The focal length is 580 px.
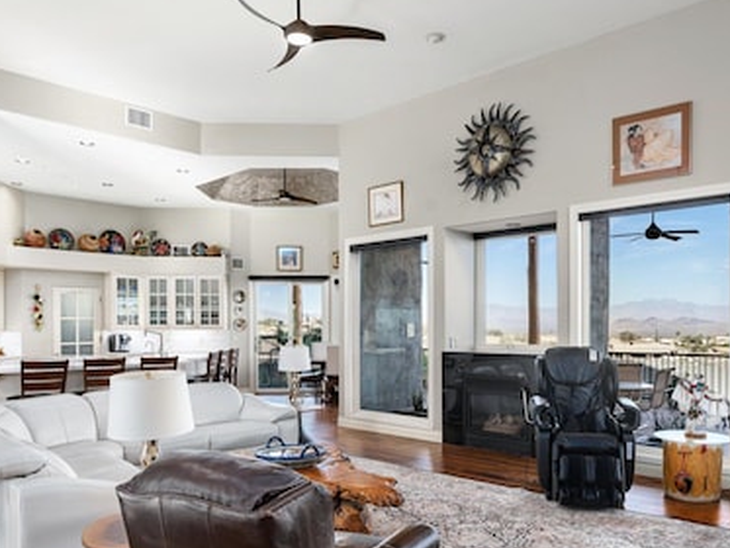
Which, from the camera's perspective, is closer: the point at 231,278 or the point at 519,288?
the point at 519,288

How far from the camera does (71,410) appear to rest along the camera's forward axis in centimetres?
462

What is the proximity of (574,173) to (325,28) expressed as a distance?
2557 mm

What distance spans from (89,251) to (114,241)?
454mm

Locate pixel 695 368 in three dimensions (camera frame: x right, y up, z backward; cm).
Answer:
(331, -95, -543)

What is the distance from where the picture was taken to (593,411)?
4247mm

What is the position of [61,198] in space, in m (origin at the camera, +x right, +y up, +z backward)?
(-5.08, 1.22, -10.66)

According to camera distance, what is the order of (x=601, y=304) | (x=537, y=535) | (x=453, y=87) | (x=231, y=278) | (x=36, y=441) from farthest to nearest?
1. (x=231, y=278)
2. (x=453, y=87)
3. (x=601, y=304)
4. (x=36, y=441)
5. (x=537, y=535)

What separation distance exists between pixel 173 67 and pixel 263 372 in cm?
635

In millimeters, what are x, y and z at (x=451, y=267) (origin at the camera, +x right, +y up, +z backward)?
(969, 61, -6373)

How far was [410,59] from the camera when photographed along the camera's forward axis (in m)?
5.88

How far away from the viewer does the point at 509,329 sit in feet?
20.9

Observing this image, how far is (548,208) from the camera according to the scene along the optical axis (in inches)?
216

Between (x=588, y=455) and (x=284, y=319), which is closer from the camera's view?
(x=588, y=455)

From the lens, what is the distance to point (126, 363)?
23.1 ft

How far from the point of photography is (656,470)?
4591mm

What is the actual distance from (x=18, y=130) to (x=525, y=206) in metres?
5.59

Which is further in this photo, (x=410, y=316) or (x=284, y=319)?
(x=284, y=319)

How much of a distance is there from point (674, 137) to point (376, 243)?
3564 mm

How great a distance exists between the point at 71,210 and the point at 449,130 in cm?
736

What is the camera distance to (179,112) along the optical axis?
24.5ft

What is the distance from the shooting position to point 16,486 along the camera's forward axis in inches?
105

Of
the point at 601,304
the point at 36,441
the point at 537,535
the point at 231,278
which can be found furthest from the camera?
the point at 231,278
